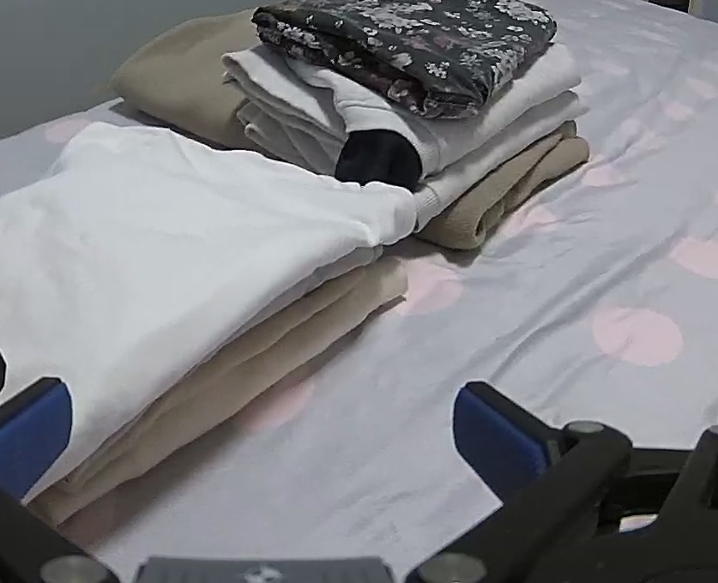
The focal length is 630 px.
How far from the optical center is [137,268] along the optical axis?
0.330 m

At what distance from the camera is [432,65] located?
17.76 inches

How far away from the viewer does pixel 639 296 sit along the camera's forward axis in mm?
481

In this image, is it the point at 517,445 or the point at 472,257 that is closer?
the point at 517,445

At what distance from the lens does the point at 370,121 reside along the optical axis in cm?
47.3

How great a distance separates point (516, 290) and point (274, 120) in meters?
0.263

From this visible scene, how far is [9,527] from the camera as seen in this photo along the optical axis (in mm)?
61

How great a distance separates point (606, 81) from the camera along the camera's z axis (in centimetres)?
87.4

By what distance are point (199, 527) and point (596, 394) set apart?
10.19 inches

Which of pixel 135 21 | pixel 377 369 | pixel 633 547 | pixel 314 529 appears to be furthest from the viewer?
pixel 135 21

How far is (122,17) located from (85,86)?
20.2 centimetres

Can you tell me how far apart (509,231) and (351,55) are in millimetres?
202

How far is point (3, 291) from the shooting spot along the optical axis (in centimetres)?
32.1

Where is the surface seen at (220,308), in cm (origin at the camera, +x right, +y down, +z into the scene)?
(-6.9, 0.9, 31.7)

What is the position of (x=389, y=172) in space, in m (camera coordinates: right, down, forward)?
(0.022, -0.085, 0.459)

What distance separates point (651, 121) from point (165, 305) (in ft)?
2.312

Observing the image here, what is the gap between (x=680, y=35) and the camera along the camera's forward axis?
113.7cm

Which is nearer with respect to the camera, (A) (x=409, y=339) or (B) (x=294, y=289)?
(B) (x=294, y=289)

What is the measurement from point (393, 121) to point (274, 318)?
0.607ft

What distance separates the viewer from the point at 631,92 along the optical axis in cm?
84.8

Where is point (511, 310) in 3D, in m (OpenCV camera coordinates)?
(0.113, 0.015, 0.465)

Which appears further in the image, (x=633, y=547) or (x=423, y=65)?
(x=423, y=65)

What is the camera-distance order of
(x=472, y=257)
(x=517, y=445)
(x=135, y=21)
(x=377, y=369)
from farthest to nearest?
1. (x=135, y=21)
2. (x=472, y=257)
3. (x=377, y=369)
4. (x=517, y=445)
